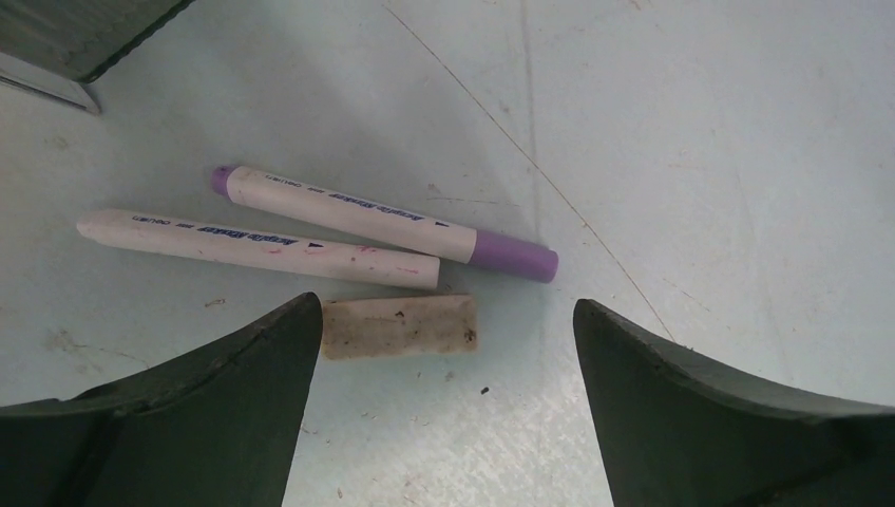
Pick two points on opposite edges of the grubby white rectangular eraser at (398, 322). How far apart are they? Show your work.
Physical span ≈ 2.0 cm
Edge pixels: (397, 298), (400, 355)
Span in pixels = √((400 - 397)² + (355 - 298)²) = 57 px
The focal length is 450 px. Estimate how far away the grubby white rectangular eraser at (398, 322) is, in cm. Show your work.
Depth = focal length · physical span / span in pixels = 450 · 2.0 / 57 = 15.8 cm
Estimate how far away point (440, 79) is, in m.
0.16
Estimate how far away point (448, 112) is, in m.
0.16
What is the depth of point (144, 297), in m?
0.16
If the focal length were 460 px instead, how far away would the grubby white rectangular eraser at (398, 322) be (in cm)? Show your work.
Depth = focal length · physical span / span in pixels = 460 · 2.0 / 57 = 16.1 cm
